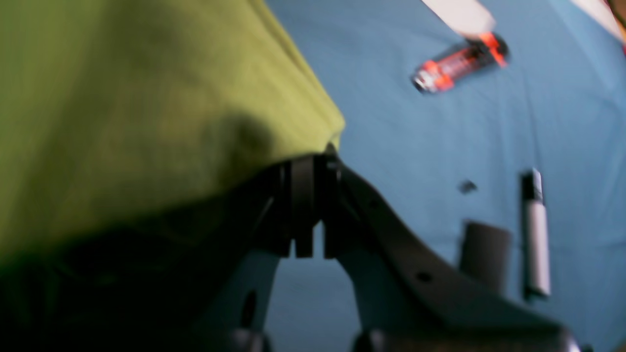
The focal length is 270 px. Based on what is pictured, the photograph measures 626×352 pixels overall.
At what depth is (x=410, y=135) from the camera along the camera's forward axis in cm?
27.9

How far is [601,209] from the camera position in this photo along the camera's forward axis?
1.244ft

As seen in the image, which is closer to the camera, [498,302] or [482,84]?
[498,302]

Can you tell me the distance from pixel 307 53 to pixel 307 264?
192mm

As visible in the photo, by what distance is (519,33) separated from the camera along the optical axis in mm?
411

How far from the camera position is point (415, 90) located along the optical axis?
11.69 inches

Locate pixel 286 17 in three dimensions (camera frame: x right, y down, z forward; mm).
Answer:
(-25, -153, 256)

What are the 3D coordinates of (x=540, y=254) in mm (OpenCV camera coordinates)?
(243, 84, 284)

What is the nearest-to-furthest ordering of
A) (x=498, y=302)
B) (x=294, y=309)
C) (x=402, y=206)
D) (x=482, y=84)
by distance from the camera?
(x=498, y=302)
(x=294, y=309)
(x=402, y=206)
(x=482, y=84)

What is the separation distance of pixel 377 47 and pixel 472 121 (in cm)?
14.5

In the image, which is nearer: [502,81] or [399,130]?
[399,130]

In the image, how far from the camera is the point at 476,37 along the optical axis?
365 mm

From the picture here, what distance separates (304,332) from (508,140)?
1.083 ft

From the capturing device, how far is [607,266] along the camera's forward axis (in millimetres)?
354

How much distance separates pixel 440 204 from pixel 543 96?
0.926 ft

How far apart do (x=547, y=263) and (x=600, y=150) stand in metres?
0.25

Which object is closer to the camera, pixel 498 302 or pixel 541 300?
pixel 498 302

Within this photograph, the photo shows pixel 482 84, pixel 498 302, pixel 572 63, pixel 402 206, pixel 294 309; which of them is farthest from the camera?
pixel 572 63

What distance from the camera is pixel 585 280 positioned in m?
0.33

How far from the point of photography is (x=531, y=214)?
0.983 feet

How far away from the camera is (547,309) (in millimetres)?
292

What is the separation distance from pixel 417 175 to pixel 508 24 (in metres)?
0.33

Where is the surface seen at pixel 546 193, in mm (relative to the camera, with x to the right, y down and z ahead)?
(298, 22, 340)
